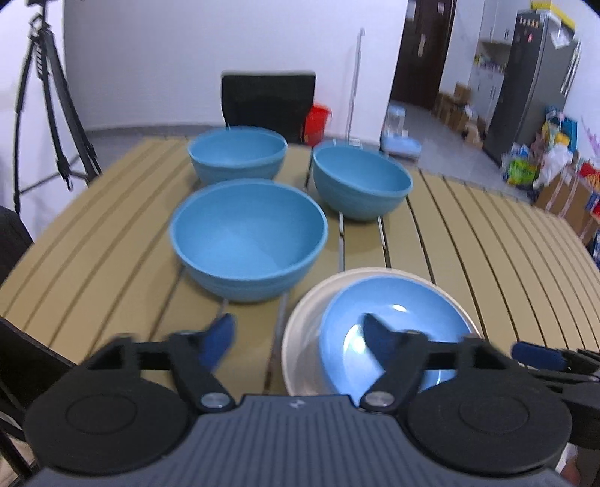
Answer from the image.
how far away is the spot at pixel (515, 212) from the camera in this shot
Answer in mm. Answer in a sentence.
In camera coordinates, the spot at pixel (515, 212) has a depth of 498 mm.
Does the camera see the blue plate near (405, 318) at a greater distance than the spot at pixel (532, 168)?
no
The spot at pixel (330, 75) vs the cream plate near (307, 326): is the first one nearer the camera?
no
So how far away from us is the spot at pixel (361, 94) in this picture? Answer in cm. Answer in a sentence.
The spot at pixel (361, 94) appears at a camera distance of 151.6 cm.
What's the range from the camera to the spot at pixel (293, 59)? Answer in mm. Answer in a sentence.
The spot at pixel (293, 59) is at a depth of 1415 mm.
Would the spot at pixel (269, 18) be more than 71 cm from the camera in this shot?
yes
